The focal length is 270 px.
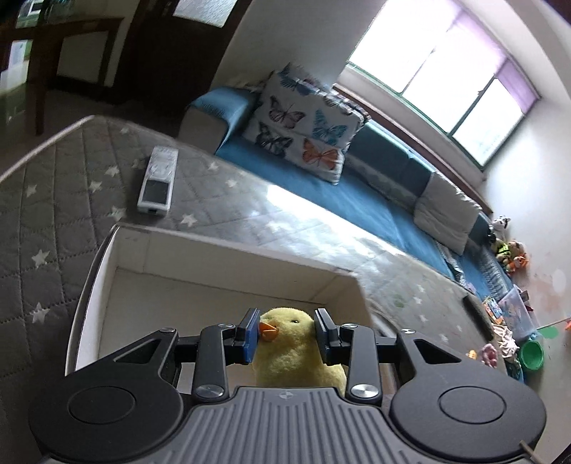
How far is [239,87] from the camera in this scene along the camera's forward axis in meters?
1.294

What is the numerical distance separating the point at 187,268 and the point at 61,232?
0.573 ft

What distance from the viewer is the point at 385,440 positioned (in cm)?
4.4

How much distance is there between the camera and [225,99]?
1.065 meters

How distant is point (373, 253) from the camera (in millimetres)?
526

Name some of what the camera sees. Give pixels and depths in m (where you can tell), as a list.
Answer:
- yellow plush chick (298, 352): 0.127 m
- white remote (157, 182): 0.343 m
- butterfly-print cushion (303, 129): 1.384 m
- grey star-quilted cover (54, 200)
- blue sofa (360, 200): 1.542 m

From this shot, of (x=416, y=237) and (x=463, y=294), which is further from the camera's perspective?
(x=416, y=237)

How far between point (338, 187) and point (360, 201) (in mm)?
155

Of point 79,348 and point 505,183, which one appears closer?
point 79,348

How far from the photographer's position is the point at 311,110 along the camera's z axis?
4.406 ft

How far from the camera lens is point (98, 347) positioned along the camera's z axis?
18.1 centimetres

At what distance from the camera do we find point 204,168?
0.443m

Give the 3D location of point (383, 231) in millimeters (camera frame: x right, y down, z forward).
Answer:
(540, -111, 1429)

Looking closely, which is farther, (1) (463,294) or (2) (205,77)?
(2) (205,77)

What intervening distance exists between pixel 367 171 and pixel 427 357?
1863 mm

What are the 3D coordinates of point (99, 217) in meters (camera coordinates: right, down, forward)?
(-0.240, -0.043, 0.274)

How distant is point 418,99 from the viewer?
210.1 cm

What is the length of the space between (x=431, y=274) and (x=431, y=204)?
1470mm
